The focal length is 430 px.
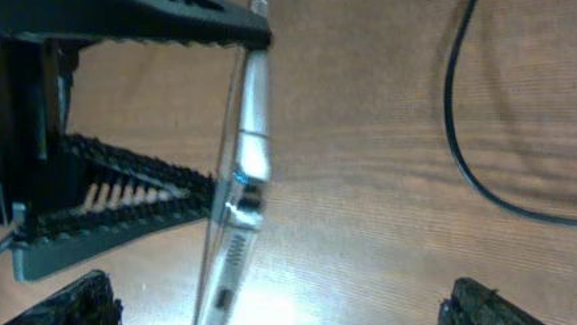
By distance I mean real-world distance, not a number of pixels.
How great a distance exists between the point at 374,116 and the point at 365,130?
0.012m

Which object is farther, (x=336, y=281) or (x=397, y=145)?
(x=336, y=281)

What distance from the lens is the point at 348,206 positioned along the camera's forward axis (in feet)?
0.975

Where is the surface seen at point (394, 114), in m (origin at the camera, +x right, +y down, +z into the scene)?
(0.068, -0.031, 0.275)

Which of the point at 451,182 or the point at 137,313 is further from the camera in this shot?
the point at 137,313

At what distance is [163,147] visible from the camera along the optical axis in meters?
0.427

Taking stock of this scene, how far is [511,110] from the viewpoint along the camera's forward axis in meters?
0.232

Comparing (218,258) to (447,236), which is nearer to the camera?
(218,258)

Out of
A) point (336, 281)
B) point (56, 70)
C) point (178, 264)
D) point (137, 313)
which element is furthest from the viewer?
point (137, 313)

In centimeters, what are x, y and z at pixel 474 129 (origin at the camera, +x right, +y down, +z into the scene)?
(10.6, -1.9, 24.5)

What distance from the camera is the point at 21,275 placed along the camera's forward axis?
150 mm

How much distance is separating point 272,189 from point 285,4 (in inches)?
5.66

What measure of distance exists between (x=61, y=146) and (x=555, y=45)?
0.799 feet

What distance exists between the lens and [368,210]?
0.944ft

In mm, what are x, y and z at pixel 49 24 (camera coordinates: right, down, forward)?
(-58, -34, 102)

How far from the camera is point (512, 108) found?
232 mm

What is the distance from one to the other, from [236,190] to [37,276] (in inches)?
4.26

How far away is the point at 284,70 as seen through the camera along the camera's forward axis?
33.0cm

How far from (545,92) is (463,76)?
0.142 ft

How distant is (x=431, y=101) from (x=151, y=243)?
313mm

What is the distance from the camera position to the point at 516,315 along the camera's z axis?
75mm

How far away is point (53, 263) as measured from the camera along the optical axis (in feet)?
0.503

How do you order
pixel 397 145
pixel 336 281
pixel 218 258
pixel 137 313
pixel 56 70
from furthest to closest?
pixel 137 313
pixel 336 281
pixel 397 145
pixel 56 70
pixel 218 258
